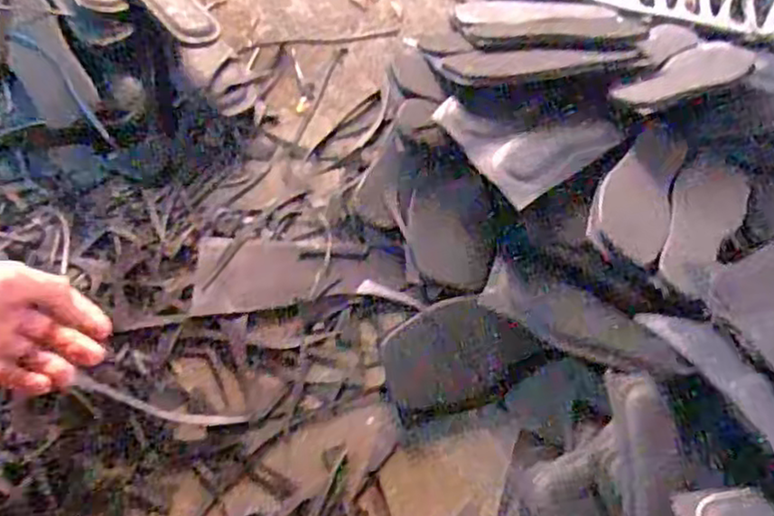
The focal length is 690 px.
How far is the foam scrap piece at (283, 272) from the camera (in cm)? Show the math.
Edge pixels: (193, 277), (406, 277)
Physical size ≈ 23.0 cm
Size in pixels = 406 − 193 = 213 px
Depth = focal length × physical size / size in pixels = 690 × 23.0 / 213 = 74.5 cm
